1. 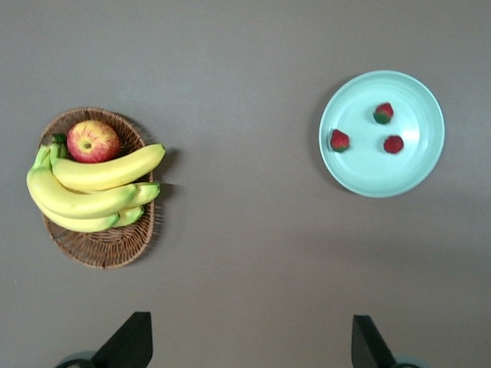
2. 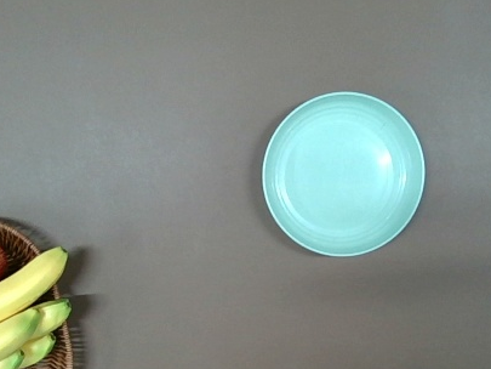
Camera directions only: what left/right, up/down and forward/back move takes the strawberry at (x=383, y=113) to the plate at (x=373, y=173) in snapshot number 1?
Left: 0.003 metres, down: 0.088 metres, forward: 0.044 metres
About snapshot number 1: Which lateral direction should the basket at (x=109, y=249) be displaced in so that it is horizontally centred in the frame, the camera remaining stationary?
Right
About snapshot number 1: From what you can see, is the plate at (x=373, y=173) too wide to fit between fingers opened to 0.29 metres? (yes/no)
No
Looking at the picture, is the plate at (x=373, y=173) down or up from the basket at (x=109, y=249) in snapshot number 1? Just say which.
Up
